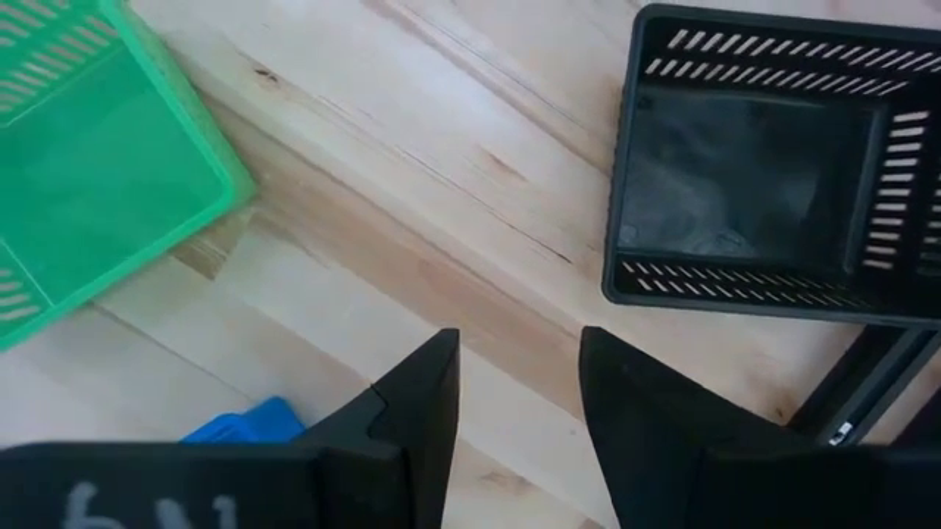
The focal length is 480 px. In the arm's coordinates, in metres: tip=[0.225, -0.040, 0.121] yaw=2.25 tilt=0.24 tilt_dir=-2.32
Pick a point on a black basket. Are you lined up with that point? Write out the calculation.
Black basket: pixel (775, 218)
Where the gripper would land: (505, 271)
Offset right in the picture ~ 0.136 m
Offset up in the picture ~ 0.029 m
Picture right, in the arm's axes = (cos(yaw), sin(yaw)) = (cos(2.25), sin(2.25)) = (-0.628, 0.778)
Picture up, in the arm's axes = (-sin(yaw), cos(yaw)) = (-0.778, -0.628)
Move = offset right * picture right + offset up * picture up = 0.136 * (-0.628, 0.778) + 0.029 * (-0.778, -0.628) = (-0.108, 0.088) m
New position = tip + move = (0.225, -0.040) + (-0.108, 0.088) = (0.117, 0.048) m
Distance to move = sqrt((-0.108)**2 + 0.088**2) = 0.139 m
Lined up (within 0.02 m)? 0.139 >= 0.02, so no
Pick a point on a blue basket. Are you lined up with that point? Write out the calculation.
Blue basket: pixel (269, 423)
Where the gripper would land: (505, 271)
Offset right in the picture ~ -0.114 m
Offset up in the picture ~ -0.073 m
Picture right, in the arm's axes = (cos(yaw), sin(yaw)) = (cos(2.25), sin(2.25)) = (-0.628, 0.778)
Picture up, in the arm's axes = (-sin(yaw), cos(yaw)) = (-0.778, -0.628)
Move = offset right * picture right + offset up * picture up = -0.114 * (-0.628, 0.778) + (-0.073) * (-0.778, -0.628) = (0.128, -0.043) m
New position = tip + move = (0.225, -0.040) + (0.128, -0.043) = (0.353, -0.083) m
Distance to move = sqrt(0.128**2 + (-0.043)**2) = 0.135 m
Lined up (within 0.02 m)? 0.135 >= 0.02, so no
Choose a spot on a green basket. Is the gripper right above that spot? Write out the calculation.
Green basket: pixel (122, 169)
Where the gripper would land: (505, 271)
Offset right in the picture ~ -0.188 m
Offset up in the picture ~ 0.050 m
Picture right, in the arm's axes = (cos(yaw), sin(yaw)) = (cos(2.25), sin(2.25)) = (-0.628, 0.778)
Picture up, in the arm's axes = (-sin(yaw), cos(yaw)) = (-0.778, -0.628)
Move = offset right * picture right + offset up * picture up = -0.188 * (-0.628, 0.778) + 0.050 * (-0.778, -0.628) = (0.079, -0.178) m
New position = tip + move = (0.225, -0.040) + (0.079, -0.178) = (0.304, -0.218) m
Distance to move = sqrt(0.079**2 + (-0.178)**2) = 0.195 m
Lined up (within 0.02 m)? 0.195 >= 0.02, so no
